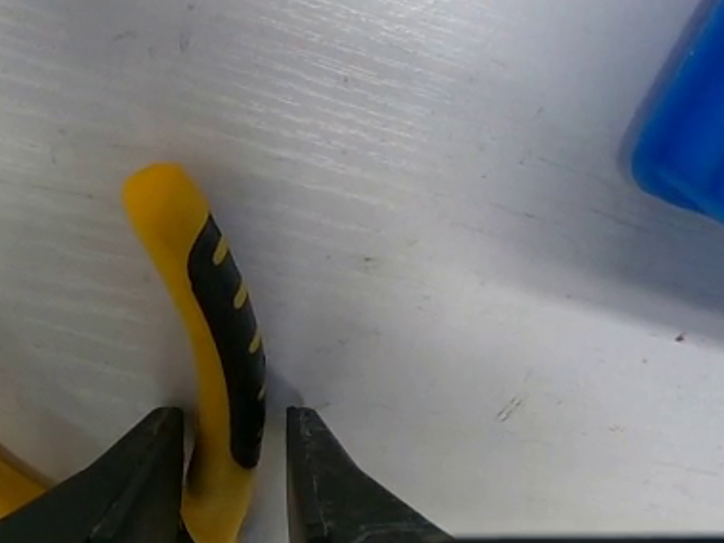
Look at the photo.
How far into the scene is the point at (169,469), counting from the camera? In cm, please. Maybe 12.5 cm.
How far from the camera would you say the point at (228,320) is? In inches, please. The point at (228,320) sits about 5.0 in away.
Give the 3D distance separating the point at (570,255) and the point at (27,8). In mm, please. Straight line: 100 mm.
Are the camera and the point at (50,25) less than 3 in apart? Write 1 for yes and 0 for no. 0
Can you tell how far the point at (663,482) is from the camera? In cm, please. Somewhere near 17.8 cm.
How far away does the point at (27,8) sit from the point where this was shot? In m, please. It's roughly 0.105 m from the lens.
